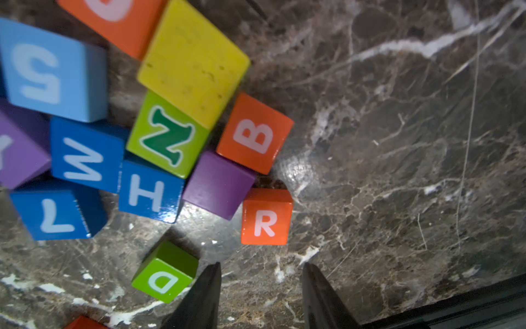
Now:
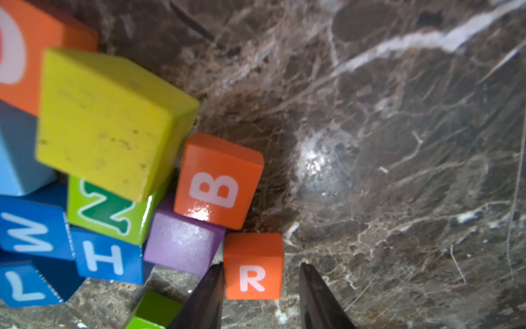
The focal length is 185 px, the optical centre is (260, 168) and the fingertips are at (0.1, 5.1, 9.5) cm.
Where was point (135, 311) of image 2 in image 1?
[148, 260]
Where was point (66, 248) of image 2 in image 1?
[113, 180]
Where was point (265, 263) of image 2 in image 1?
[278, 208]
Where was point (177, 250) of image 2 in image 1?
[212, 190]
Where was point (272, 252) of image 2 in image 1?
[284, 199]
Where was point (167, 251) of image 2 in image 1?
[204, 190]
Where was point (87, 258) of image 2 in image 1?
[130, 192]
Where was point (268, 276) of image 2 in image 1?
[279, 221]
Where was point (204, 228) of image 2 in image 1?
[239, 170]
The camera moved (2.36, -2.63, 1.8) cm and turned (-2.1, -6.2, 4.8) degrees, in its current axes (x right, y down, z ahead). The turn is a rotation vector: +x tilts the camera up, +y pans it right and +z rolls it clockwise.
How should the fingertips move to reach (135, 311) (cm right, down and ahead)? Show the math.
Same point in image 1: (148, 260)
Lens distortion: small
With the camera's turn undone = (148, 260) rotated by (2.1, 6.2, -4.8) degrees = (182, 255)
Parallax in y = 255 - 311 = -56 px
Pixels from centre = 255 - 168 = 87 px
Depth = (focal length × move down - pixels from centre × move ahead) / parallax = (185 × (-2.63) - 87 × 1.8) / (-56) = (-486.55 - 156.6) / (-56) = -643.15 / (-56) = 11.5 cm
Right of the camera ≈ -7.8 cm
Down from the camera ≈ 8.3 cm
Offset = (right, down, depth) - fingertips = (-7.8, 8.3, 11.5) - (0.1, 5.1, 9.5) = (-7.9, 3.2, 2.0) cm
Between the fingers? no
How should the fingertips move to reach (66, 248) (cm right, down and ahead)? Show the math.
Same point in image 1: (113, 180)
Lens distortion: small
With the camera's turn undone = (113, 180) rotated by (2.1, 6.2, -4.8) degrees = (145, 183)
Parallax in x = 145 - 66 = 79 px
Pixels from centre = 145 - 260 = -115 px
Depth = (focal length × move right - pixels from centre × move ahead) / parallax = (185 × 2.36 - (-115) × 1.8) / 79 = (436.6 - (-207)) / 79 = 643.6 / 79 = 8.1 cm
Right of the camera ≈ -8.5 cm
Down from the camera ≈ 3.3 cm
Offset = (right, down, depth) - fingertips = (-8.5, 3.3, 8.1) - (0.1, 5.1, 9.5) = (-8.6, -1.8, -1.4) cm
Between the fingers? no
